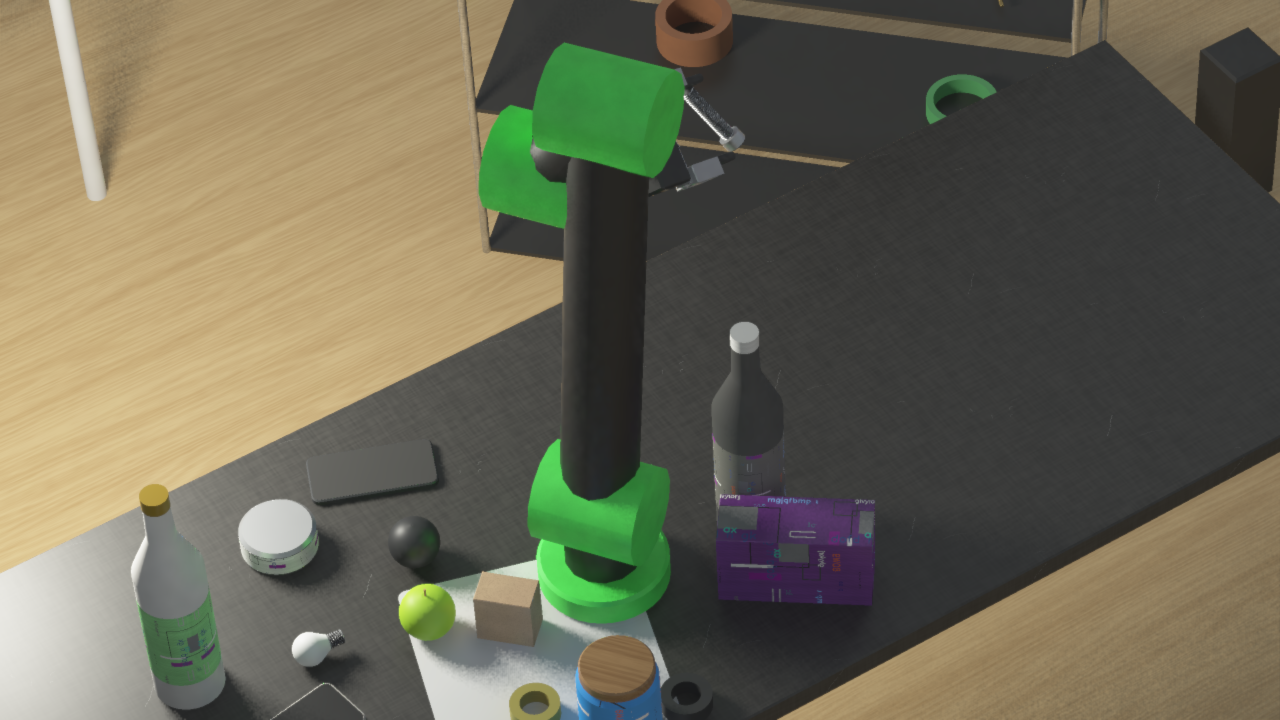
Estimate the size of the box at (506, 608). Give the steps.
Real size ≈ 7.4 cm
Opposite edges: (473, 603), (542, 614)
Size in pixels = √((542 - 473)² + (614 - 603)²) = 70 px
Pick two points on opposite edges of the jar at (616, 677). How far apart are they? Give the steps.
Real size ≈ 8.6 cm
Opposite edges: (575, 677), (659, 677)
Size in pixels = 659 - 575 = 84 px
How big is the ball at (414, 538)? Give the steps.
Real size ≈ 5.5 cm
Opposite edges: (414, 516), (414, 567)
Size in pixels = 567 - 516 = 51 px
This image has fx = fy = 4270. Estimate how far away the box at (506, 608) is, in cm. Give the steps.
Distance = focal length · real size / size in pixels = 4270 · 7.4 / 70 = 451.4 cm
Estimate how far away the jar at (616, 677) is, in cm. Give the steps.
Distance = focal length · real size / size in pixels = 4270 · 8.6 / 84 = 437.2 cm
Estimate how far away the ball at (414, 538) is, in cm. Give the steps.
Distance = focal length · real size / size in pixels = 4270 · 5.5 / 51 = 460.5 cm
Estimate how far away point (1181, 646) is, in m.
5.341
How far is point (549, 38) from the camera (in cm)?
575.5
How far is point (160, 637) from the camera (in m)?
4.429
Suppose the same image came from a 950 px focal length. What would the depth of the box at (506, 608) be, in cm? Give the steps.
Distance = focal length · real size / size in pixels = 950 · 7.4 / 70 = 100.4 cm
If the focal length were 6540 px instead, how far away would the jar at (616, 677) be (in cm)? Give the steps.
Distance = focal length · real size / size in pixels = 6540 · 8.6 / 84 = 669.6 cm
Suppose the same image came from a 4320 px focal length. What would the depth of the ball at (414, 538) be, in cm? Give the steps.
Distance = focal length · real size / size in pixels = 4320 · 5.5 / 51 = 465.9 cm
